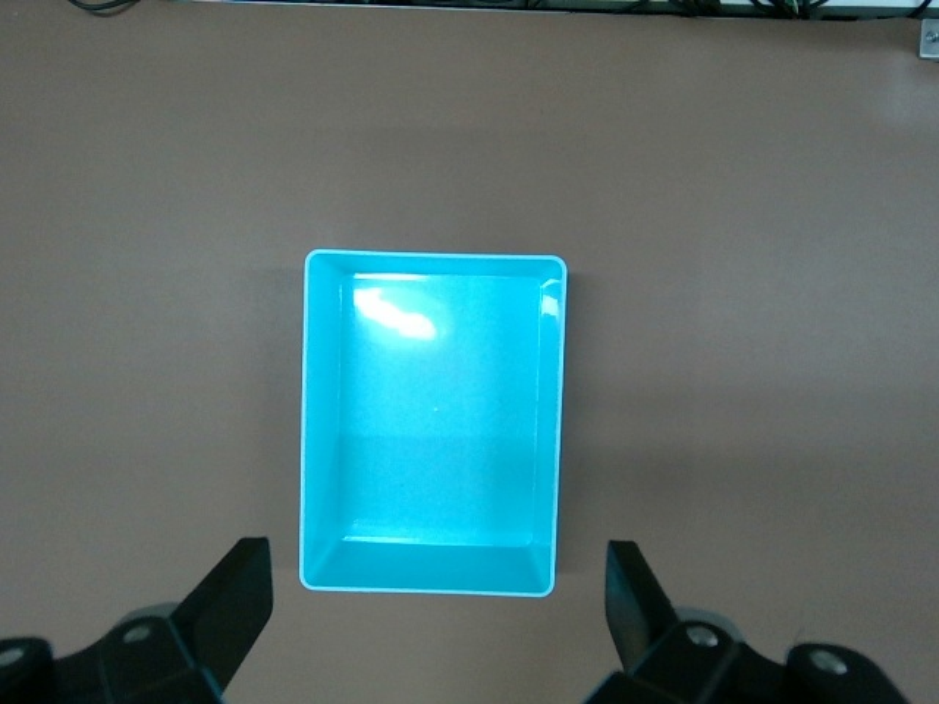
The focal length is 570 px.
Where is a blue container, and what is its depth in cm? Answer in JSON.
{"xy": [435, 351], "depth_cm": 62.7}
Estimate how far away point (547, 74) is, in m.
0.617
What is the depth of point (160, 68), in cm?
61.5
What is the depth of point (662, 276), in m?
0.625
